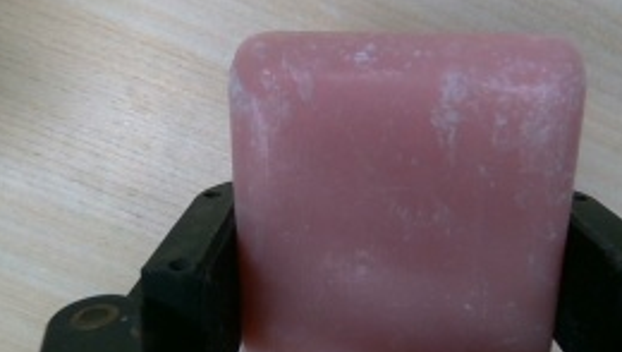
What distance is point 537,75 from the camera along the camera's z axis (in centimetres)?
6.6

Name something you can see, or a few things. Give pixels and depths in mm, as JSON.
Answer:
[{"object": "pink soap bar", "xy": [407, 247], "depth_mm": 73}]

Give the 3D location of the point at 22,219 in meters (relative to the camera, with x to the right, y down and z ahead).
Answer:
(-0.081, 0.012, 0.151)

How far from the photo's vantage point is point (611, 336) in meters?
0.071

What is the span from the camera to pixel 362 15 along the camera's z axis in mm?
124

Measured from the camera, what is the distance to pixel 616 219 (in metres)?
0.082

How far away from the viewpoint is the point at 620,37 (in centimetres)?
11.7

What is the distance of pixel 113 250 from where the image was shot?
15.0 centimetres

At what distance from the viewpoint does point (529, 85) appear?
6.6cm

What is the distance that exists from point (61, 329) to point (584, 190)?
119 mm

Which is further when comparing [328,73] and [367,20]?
[367,20]

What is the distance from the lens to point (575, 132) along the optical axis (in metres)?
0.068

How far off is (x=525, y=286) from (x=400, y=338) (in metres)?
0.020

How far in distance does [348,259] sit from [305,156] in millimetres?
16

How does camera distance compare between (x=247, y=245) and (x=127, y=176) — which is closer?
(x=247, y=245)

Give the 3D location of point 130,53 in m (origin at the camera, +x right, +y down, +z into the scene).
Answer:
(-0.045, -0.031, 0.134)

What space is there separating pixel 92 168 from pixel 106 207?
0.037ft
